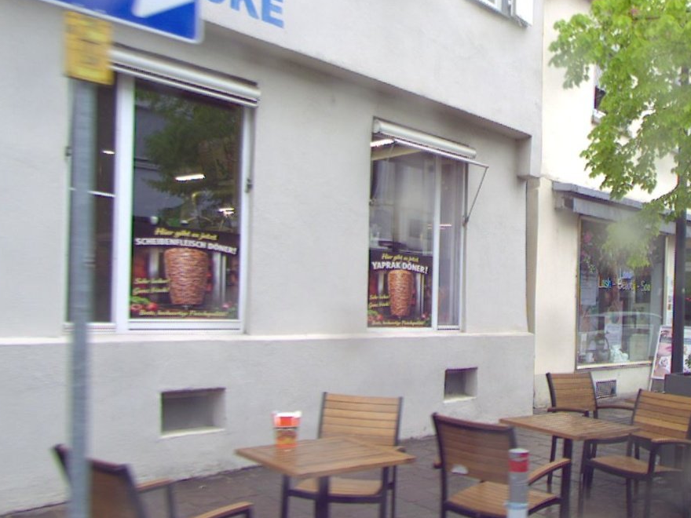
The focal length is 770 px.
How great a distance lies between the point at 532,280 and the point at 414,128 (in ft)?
10.6

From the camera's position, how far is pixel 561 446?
1053cm

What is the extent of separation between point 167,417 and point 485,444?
4038 millimetres

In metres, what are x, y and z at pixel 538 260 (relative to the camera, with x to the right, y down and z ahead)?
(2.63, 0.02, 10.33)

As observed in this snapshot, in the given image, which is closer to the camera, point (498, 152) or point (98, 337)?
point (98, 337)

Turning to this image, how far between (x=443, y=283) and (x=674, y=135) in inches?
125

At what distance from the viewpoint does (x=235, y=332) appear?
6.52 metres

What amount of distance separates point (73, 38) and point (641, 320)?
1420 centimetres

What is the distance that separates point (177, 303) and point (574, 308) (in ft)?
21.3

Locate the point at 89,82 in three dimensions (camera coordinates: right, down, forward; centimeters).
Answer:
(-81, -54, 265)

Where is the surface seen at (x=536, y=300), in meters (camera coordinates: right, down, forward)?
(2.62, 0.55, 10.34)

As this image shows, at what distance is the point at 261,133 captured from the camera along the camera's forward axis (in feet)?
22.1

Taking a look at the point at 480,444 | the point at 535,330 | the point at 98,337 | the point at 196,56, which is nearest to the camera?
the point at 196,56

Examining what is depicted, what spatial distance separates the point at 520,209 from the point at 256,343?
15.4 feet

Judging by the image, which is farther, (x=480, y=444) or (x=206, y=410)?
(x=480, y=444)

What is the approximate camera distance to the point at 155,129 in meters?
2.79

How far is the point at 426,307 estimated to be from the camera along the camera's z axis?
8.38 meters

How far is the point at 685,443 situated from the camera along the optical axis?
4.95 meters

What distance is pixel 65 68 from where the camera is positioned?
260 cm

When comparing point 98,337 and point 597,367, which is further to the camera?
point 597,367

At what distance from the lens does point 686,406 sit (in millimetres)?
4863

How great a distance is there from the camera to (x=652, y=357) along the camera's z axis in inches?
488

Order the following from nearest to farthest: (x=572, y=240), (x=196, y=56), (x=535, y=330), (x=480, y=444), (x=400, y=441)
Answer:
(x=196, y=56) → (x=400, y=441) → (x=480, y=444) → (x=535, y=330) → (x=572, y=240)
